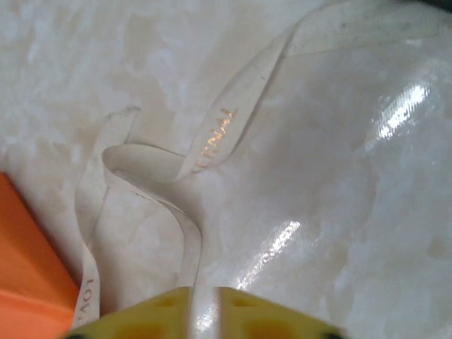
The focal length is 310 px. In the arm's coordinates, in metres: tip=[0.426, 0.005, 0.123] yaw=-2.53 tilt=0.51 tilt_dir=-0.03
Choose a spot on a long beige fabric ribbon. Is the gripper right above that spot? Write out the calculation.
Long beige fabric ribbon: pixel (364, 22)
Where the gripper would land: (276, 216)
Error right in the picture: about 0.043 m
Error up in the picture: about 0.112 m
Picture right, in the arm's axes = (cos(yaw), sin(yaw)) = (cos(-2.53), sin(-2.53)) = (-0.819, -0.574)
Picture up, in the arm's axes = (-sin(yaw), cos(yaw)) = (0.574, -0.819)
Move = error right * picture right + error up * picture up = 0.043 * (-0.819, -0.574) + 0.112 * (0.574, -0.819) = (0.029, -0.116) m
New position = tip + move = (0.426, 0.005) + (0.029, -0.116) = (0.455, -0.111) m
Distance to move = sqrt(0.029^2 + (-0.116)^2) = 0.120 m
Lined up (within 0.02 m)? 0.120 >= 0.02, so no
